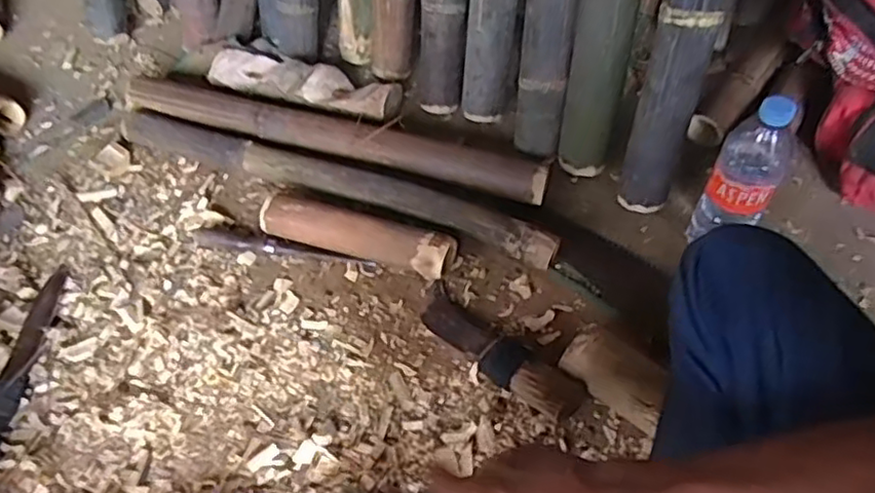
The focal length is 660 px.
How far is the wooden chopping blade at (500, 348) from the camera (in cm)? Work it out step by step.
Endpoints: (427, 303), (576, 410)
Actual size ≈ 21.1 cm
Size in the image = √((576 - 427)² + (410 - 303)²) = 183 px
Distance = focal length · actual size / size in the image = 660 · 21.1 / 183 = 76.1 cm
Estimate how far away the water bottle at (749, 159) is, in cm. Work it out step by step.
Endpoints: (794, 100), (688, 242)
Actual size ≈ 20.3 cm
Size in the image = √((794 - 688)² + (242 - 100)²) = 177 px
Distance = focal length · actual size / size in the image = 660 · 20.3 / 177 = 75.7 cm
